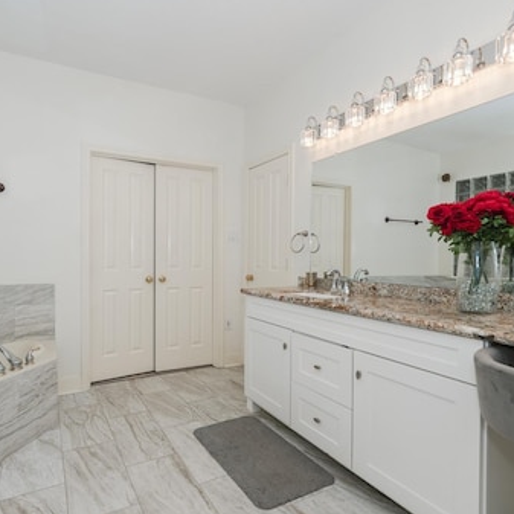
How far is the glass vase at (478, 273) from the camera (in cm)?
143.7
